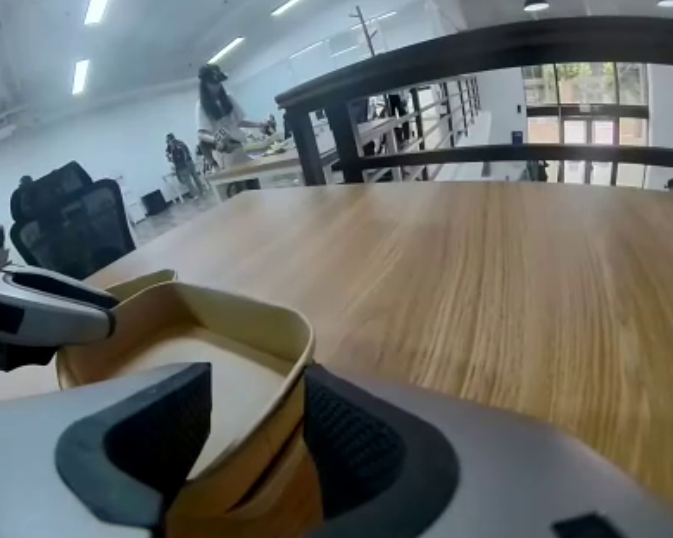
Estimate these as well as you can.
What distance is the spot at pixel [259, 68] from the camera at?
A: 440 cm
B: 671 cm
A
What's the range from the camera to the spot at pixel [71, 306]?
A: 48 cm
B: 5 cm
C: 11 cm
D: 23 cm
C
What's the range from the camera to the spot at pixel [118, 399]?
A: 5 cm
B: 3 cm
A
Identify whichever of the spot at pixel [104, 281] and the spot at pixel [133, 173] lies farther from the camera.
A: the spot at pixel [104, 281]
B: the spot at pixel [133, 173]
B
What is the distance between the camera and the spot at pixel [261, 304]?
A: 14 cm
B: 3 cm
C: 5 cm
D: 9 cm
A
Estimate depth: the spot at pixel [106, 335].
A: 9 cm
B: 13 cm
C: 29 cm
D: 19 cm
B
